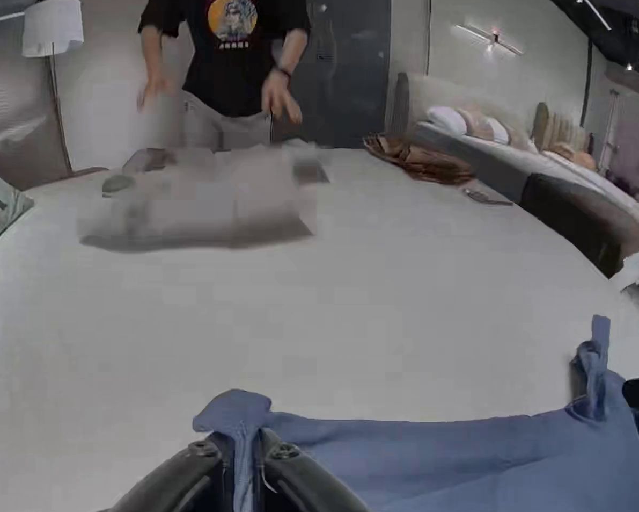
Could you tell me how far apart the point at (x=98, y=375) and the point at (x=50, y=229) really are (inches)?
~18.4 inches
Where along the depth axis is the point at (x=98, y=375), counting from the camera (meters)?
It's 0.229 meters away.
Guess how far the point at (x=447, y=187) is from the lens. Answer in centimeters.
Its depth is about 84.2 centimeters.
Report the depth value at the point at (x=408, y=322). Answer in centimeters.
35.3 centimeters or so.
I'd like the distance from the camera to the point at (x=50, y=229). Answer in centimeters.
About 47.5 centimeters.
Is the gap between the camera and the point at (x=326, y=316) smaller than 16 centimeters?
nope
